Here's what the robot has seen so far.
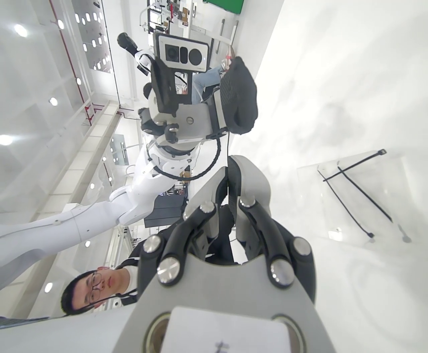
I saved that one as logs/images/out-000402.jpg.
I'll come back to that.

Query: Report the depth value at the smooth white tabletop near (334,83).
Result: About 0.21 m from the camera.
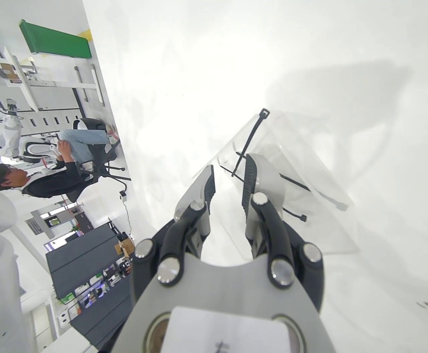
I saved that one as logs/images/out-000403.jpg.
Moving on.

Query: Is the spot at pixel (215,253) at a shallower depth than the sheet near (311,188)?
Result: no
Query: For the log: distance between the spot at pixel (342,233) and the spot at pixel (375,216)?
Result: Close to 0.03 m.
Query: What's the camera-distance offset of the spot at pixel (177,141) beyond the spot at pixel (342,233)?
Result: Roughly 0.09 m.
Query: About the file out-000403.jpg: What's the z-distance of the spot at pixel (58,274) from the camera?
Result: It's 3.26 m away.
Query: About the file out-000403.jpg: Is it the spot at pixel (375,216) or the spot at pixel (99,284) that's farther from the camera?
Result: Farther: the spot at pixel (99,284)
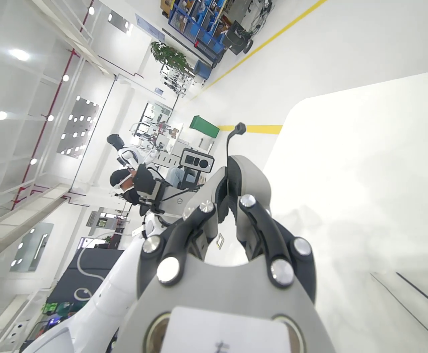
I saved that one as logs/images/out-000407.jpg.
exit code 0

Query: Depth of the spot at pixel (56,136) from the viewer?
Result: Around 5.31 m.
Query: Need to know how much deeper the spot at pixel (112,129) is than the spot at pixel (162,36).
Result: Depth difference is 1.61 m.
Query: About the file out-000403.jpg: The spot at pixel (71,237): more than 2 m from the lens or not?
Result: yes
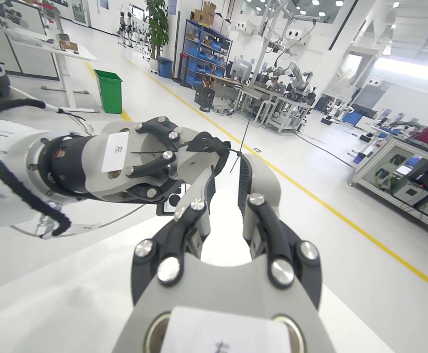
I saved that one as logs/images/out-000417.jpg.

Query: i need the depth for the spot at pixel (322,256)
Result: Maybe 1.31 m.
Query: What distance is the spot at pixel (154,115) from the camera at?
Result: It's roughly 2.47 m from the lens.
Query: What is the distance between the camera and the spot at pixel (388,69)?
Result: The depth is 4.41 m.
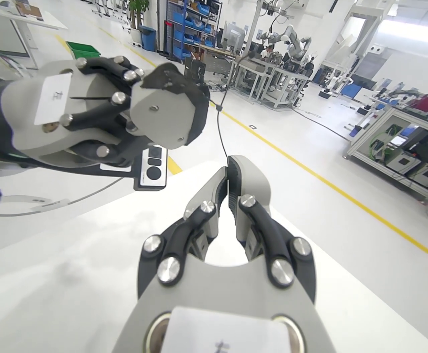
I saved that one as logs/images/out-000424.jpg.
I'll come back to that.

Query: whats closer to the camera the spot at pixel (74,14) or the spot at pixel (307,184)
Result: The spot at pixel (307,184) sits closer.
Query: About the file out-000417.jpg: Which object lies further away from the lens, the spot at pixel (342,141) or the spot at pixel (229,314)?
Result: The spot at pixel (342,141) is farther.
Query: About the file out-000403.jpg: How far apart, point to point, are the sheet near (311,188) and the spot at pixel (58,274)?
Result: Just about 5.47 m.
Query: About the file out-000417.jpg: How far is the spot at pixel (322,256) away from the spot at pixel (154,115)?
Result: Looks like 2.86 m.
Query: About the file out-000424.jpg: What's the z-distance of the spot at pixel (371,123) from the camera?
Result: Estimated at 2.44 m.
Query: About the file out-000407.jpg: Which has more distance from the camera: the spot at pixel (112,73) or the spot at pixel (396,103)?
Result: That's the spot at pixel (112,73).
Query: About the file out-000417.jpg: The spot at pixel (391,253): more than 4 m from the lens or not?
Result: no
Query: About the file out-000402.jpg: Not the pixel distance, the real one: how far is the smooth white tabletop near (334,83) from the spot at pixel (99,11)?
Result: I get 7.52 m.
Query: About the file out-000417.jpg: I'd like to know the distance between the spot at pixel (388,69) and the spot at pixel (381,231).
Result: I get 5.34 m.
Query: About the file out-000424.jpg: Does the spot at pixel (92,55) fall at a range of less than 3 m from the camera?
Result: yes
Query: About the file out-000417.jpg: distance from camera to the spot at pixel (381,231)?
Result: The camera is 1.83 m from the spot at pixel (381,231).
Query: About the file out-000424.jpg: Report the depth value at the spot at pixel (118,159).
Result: I'd say 0.10 m.
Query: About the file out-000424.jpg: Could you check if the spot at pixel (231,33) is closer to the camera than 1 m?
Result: no
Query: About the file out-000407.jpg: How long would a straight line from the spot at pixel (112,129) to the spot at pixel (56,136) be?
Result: I get 1.63 m.
